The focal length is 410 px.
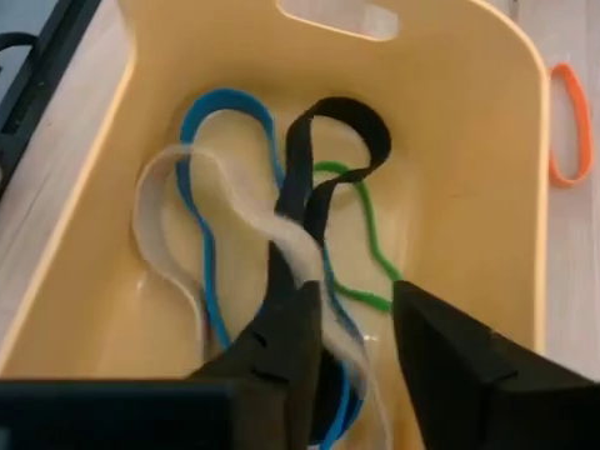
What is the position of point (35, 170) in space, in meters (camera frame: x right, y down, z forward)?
(-0.117, -0.024, 0.182)

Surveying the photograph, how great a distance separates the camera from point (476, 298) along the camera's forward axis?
129mm

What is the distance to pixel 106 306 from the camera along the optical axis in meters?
0.16

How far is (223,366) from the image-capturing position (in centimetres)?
6.2

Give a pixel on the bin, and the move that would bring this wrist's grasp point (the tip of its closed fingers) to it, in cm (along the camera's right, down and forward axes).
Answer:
[489, 188], offset (5.3, -3.2, 3.3)

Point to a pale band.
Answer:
(150, 221)

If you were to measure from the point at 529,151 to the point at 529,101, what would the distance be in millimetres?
18

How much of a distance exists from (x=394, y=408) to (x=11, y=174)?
19.1 cm

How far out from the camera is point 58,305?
0.13 meters

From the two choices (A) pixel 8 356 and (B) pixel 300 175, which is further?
(B) pixel 300 175

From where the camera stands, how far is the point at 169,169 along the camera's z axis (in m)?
0.18

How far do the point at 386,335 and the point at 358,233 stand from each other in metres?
0.05

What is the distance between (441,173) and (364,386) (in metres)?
0.10

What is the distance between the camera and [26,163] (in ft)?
0.60

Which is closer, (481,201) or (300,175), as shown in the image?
(481,201)

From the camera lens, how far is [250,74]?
0.18m

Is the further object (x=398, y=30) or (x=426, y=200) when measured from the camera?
(x=426, y=200)

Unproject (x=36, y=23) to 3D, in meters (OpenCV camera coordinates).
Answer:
(-0.132, -0.101, 0.207)

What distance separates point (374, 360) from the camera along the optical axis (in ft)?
0.56
